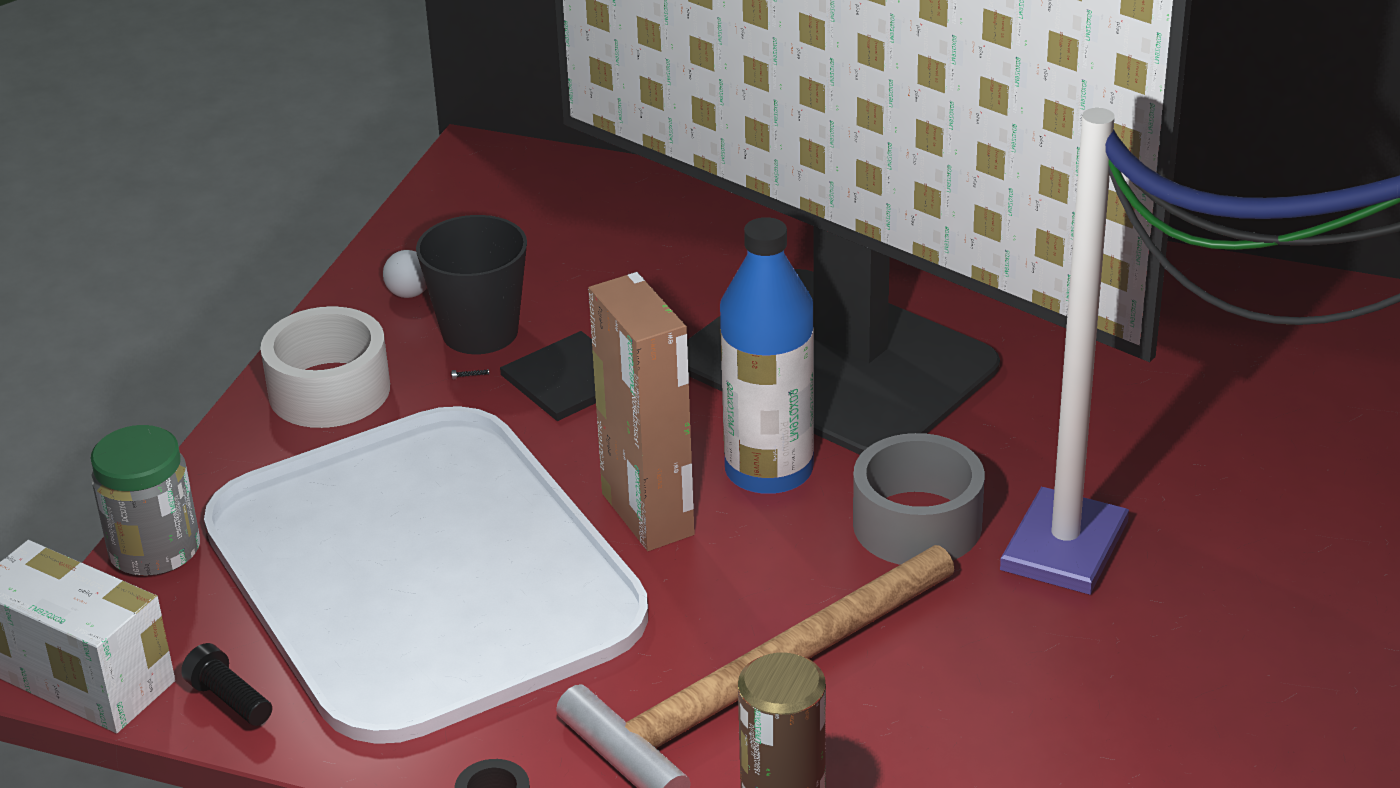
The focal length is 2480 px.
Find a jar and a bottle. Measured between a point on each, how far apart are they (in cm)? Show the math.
Jar: at (144, 500), depth ~ 174.7 cm
Bottle: at (767, 366), depth ~ 178.0 cm
Gap across the image ~ 45.0 cm
Depth gap = 178.0 - 174.7 = 3.3 cm
Distance = sqrt(gap across the image**2 + depth gap**2) = sqrt(45.0**2 + 3.3**2) = 45.1 cm
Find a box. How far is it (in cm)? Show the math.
Location: (642, 409)
Edges: (635, 272), (653, 548)
Apparent size = sqrt((653 - 635)**2 + (548 - 272)**2) = 277 px
True size ~ 20.4 cm
Distance from the camera = focal length * true size / apparent size = 2480 * 20.4 / 277 = 182.6 cm
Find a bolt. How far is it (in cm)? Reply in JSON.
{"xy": [224, 683], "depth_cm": 166.9}
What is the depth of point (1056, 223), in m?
1.75
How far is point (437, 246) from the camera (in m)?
2.01
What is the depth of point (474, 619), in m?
1.74
